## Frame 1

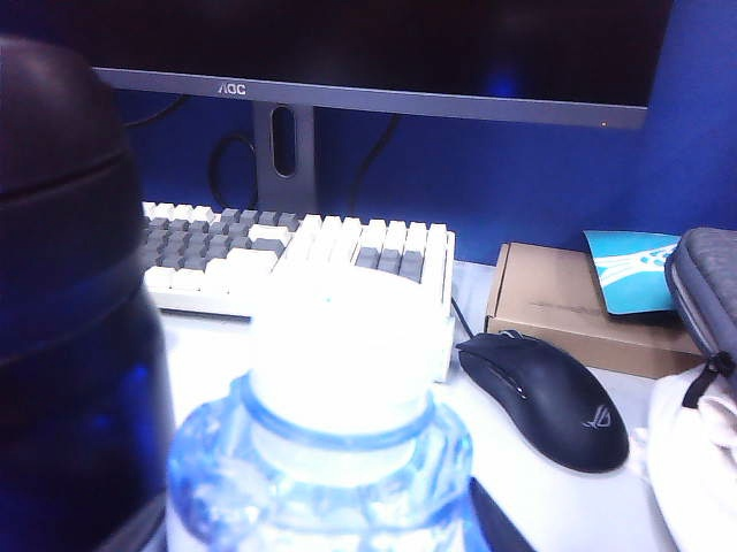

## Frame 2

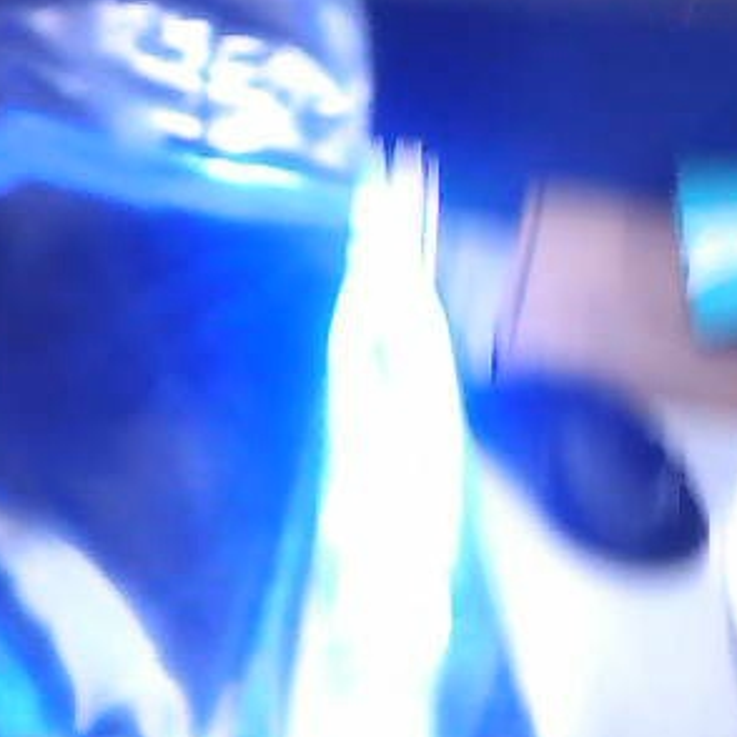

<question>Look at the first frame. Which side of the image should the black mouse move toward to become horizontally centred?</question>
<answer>left</answer>
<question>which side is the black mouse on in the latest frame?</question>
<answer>right</answer>
